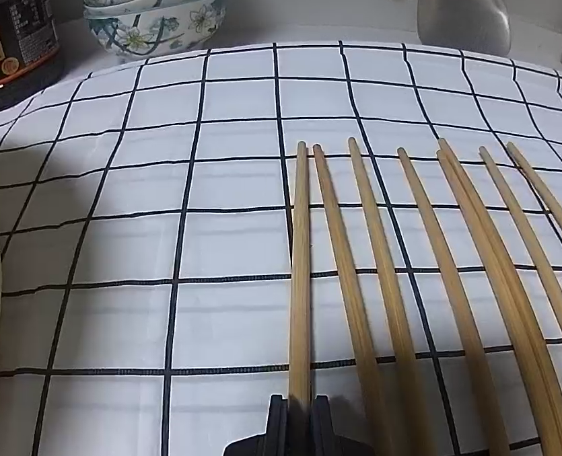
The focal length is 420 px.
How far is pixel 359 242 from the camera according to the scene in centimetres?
17.3

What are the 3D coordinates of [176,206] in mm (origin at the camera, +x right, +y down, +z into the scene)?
(-49, -11, 188)

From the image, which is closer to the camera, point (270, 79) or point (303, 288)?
point (303, 288)

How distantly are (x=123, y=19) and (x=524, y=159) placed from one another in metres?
0.283

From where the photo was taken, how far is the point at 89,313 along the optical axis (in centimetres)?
14.6

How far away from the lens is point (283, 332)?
143 millimetres

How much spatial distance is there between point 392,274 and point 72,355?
0.128 metres

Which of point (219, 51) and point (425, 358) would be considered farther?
point (219, 51)

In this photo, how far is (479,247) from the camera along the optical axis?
171 mm

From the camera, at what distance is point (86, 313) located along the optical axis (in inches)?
5.76

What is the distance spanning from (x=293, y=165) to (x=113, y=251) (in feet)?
0.320

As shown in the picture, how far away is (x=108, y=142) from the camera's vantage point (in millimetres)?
228

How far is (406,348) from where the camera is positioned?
0.137 m

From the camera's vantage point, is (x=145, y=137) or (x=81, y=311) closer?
(x=81, y=311)

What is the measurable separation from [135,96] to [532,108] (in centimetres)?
28.6

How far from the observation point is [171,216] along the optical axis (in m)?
0.184

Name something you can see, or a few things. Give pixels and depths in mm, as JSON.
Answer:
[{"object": "metal spatula", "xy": [464, 7], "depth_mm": 290}, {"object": "white checked cloth", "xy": [164, 233], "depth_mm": 176}]

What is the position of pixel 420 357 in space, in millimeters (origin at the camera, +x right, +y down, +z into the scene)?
(50, 45, 135)
